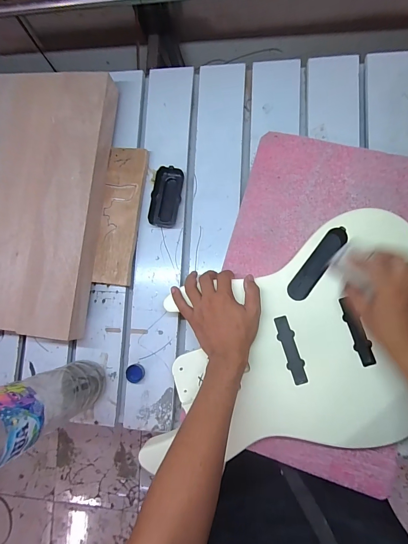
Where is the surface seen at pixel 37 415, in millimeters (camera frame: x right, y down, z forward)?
(-199, 172, 349)

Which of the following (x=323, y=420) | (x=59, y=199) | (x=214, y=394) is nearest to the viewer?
(x=214, y=394)

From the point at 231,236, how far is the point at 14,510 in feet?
5.42

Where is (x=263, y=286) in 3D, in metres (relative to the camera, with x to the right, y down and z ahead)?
(0.095, 0.024, 0.463)

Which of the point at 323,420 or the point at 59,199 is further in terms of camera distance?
the point at 59,199

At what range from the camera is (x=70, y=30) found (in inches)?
26.99

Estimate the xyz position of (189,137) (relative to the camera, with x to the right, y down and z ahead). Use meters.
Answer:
(-0.029, -0.264, 0.575)

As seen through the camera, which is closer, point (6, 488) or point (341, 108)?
point (341, 108)

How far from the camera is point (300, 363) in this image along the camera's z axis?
44.5 centimetres

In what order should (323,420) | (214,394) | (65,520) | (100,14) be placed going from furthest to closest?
(65,520) → (100,14) → (323,420) → (214,394)

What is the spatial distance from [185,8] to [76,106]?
36.5 centimetres

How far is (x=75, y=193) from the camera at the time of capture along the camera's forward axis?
508 millimetres

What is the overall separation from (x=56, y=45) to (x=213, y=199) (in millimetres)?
605

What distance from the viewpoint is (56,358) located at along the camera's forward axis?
0.55 m

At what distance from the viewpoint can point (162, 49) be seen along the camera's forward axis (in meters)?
0.69

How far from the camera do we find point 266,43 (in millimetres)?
757

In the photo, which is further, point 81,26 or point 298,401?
point 81,26

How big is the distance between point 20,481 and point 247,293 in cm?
156.9

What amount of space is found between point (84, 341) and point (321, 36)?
92.2cm

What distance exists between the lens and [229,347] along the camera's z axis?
0.41 metres

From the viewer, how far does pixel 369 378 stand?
426 mm

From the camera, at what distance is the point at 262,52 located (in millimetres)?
743

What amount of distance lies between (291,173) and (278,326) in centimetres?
27.1
